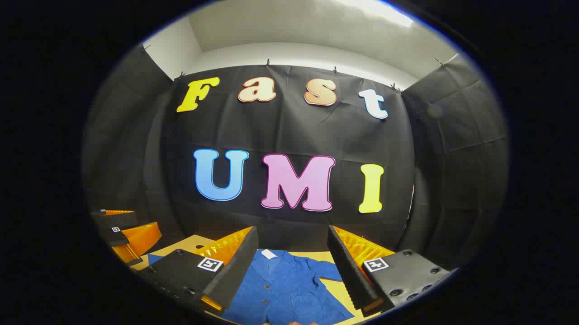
sleeve in frame: yes
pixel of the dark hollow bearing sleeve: dark hollow bearing sleeve not visible
